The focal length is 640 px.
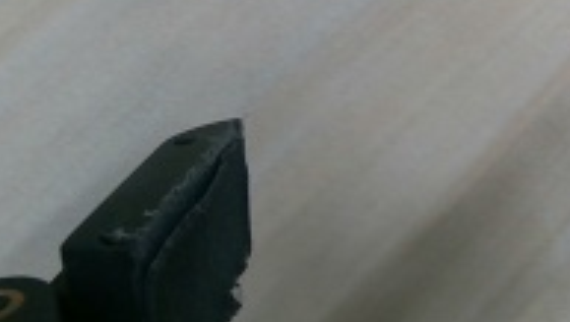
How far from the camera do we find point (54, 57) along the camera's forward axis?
0.464ft

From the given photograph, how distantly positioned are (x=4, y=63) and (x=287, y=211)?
0.065 m

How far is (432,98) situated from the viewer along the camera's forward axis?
0.133 meters

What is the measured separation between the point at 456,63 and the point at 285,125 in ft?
0.127

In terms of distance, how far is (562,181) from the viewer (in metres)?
0.128

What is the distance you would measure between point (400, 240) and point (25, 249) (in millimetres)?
73

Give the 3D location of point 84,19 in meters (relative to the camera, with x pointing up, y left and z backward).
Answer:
(0.030, 0.040, -0.142)

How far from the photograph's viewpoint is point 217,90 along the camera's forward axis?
0.451 feet

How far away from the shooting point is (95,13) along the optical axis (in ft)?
0.465

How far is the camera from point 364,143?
133 mm

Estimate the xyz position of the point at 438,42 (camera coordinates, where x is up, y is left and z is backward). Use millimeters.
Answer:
(26, -33, -134)

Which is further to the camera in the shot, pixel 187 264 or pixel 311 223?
pixel 311 223

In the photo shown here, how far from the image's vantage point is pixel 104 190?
13.7 centimetres

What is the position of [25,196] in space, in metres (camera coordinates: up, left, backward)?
(-0.007, 0.049, -0.138)

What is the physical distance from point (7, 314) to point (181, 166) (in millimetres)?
25

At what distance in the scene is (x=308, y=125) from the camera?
135mm

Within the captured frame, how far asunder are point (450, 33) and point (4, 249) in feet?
0.324

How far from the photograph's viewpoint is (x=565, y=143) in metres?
0.129

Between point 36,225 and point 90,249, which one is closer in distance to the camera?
point 90,249

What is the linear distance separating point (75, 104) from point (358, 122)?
0.188ft
